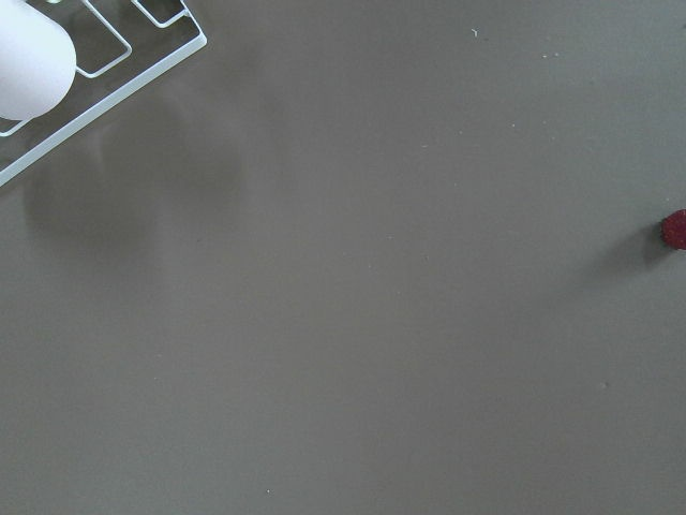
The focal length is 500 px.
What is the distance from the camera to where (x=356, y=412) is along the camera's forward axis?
0.394 m

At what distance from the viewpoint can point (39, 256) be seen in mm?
414

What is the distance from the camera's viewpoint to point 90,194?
417mm

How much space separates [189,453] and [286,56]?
1.097ft

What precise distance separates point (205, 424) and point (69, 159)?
24.9 centimetres

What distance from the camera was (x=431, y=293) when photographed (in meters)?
0.399

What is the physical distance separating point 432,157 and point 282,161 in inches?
4.85

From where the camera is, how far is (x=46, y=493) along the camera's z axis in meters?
0.399

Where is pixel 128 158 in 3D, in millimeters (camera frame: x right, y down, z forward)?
(-181, -86, 418)

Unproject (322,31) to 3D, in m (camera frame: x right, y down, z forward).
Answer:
(-0.018, -0.193, 0.420)

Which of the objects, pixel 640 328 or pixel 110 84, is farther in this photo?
pixel 110 84

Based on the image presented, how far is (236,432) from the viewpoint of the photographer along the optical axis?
0.396 metres

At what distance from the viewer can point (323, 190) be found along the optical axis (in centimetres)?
40.9

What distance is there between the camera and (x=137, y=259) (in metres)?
0.411

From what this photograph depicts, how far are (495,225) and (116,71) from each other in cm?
34.2

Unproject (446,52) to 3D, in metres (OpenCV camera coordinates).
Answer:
(0.085, -0.173, 0.414)

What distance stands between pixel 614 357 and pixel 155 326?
36.6 cm

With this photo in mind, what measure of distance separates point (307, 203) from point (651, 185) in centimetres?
27.7

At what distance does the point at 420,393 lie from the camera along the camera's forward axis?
1.290 ft
